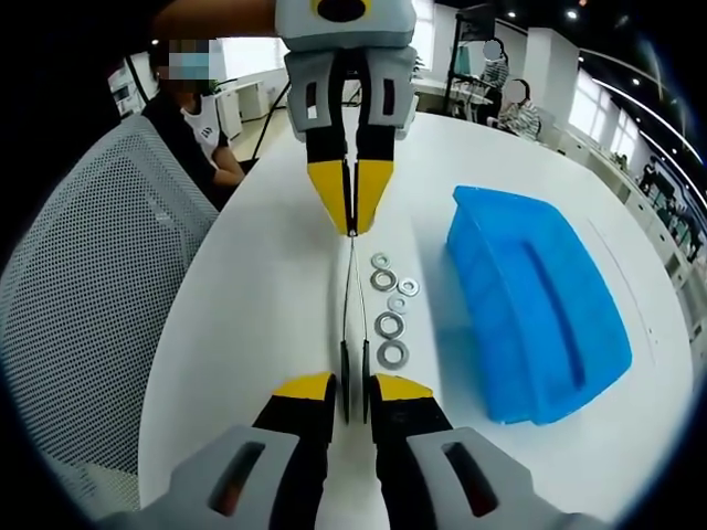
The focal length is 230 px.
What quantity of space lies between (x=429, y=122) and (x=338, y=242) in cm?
48.9

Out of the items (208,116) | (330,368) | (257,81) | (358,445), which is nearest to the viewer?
(358,445)

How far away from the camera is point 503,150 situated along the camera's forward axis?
1.305 ft

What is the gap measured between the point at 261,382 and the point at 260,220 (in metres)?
0.15

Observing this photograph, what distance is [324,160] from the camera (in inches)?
4.81

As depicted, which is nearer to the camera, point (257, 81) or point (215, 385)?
point (215, 385)

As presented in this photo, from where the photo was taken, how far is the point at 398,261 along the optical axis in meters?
0.18

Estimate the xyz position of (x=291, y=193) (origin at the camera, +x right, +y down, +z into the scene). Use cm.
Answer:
(-7.1, -8.3, 24.1)

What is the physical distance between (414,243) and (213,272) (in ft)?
0.56

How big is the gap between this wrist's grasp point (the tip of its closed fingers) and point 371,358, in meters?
0.01

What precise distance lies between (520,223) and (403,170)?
0.16 metres

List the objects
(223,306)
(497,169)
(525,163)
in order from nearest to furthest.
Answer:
(223,306)
(497,169)
(525,163)

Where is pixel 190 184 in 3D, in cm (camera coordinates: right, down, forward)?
(-17.6, -9.0, 19.1)

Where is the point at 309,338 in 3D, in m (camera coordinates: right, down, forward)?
(-0.029, 0.043, 0.139)

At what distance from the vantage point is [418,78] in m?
2.05

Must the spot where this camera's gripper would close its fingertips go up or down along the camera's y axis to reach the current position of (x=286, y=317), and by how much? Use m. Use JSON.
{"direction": "up", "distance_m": 0.030}

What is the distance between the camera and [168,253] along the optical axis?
6.90 inches

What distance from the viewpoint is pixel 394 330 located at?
0.471ft

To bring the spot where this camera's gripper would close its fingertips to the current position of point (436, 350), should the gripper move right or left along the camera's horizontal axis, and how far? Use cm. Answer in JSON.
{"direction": "right", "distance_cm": 4.7}

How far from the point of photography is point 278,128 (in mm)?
2670

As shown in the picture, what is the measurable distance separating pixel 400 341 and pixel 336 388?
0.05 meters

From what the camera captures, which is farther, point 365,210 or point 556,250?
point 556,250

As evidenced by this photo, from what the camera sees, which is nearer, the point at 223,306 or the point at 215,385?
the point at 215,385

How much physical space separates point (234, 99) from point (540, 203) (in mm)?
3718

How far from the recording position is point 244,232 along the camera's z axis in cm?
20.0

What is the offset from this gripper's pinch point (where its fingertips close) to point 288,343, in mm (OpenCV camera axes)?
(-46, -16, 10)

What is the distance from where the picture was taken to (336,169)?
12.3cm
